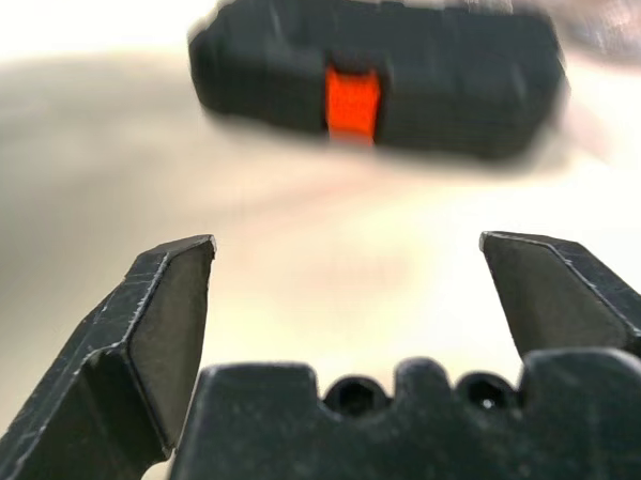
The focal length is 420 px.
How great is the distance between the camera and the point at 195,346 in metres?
0.084

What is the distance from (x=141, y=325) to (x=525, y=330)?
7.2 cm

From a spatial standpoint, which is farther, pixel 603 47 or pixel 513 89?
pixel 603 47

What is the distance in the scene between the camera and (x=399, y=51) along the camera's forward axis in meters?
0.226

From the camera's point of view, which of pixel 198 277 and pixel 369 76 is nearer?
pixel 198 277

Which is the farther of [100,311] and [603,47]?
[603,47]

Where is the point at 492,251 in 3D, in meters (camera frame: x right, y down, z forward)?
(0.040, 0.003, 0.097)

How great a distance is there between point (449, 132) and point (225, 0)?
172mm

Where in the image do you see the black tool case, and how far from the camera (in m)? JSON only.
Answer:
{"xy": [379, 72], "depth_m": 0.218}

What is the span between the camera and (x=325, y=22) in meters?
0.249

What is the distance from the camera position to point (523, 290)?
0.085 meters

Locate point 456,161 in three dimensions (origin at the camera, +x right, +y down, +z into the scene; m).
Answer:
(0.079, -0.045, 0.243)

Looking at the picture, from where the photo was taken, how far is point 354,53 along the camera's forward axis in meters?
0.222

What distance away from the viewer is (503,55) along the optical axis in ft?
0.754

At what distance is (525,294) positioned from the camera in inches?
3.30

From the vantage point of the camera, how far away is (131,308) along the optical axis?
6.4 centimetres

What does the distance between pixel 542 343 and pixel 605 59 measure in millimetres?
377

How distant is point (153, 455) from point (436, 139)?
0.210 m
